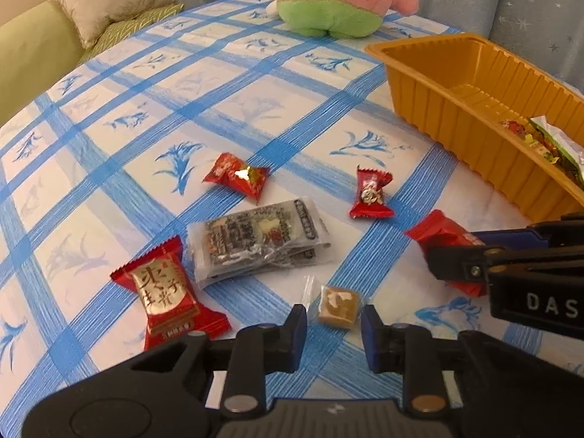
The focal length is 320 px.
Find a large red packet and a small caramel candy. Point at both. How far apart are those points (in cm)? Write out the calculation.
Large red packet: at (156, 274), depth ~ 15.8 cm
Small caramel candy: at (338, 309), depth ~ 17.4 cm
Difference across the image ~ 10.3 cm
Depth difference = 17.4 - 15.8 = 1.6 cm
Total distance = sqrt(difference across the image**2 + depth difference**2) = sqrt(10.3**2 + 1.6**2) = 10.4 cm
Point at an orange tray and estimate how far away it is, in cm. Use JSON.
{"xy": [495, 92], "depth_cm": 35.0}
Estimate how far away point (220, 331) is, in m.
0.165
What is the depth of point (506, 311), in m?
0.107
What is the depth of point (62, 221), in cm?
20.2
